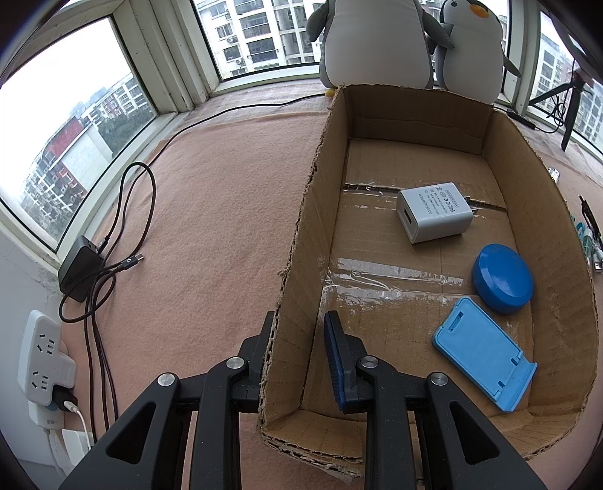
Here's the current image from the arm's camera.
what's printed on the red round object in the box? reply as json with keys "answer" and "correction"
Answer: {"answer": null, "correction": "the round object in the box is blue, not red, and no print is visible on it"}
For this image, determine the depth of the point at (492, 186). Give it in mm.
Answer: Around 158 mm
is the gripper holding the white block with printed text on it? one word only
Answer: no
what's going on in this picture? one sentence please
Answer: a black gripper is reaching over the edge of an open cardboard box holding a few small items, on a pinkish cloth surface by some windows with plush penguins nearby.
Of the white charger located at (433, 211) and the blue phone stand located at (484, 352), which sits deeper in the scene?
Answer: The white charger
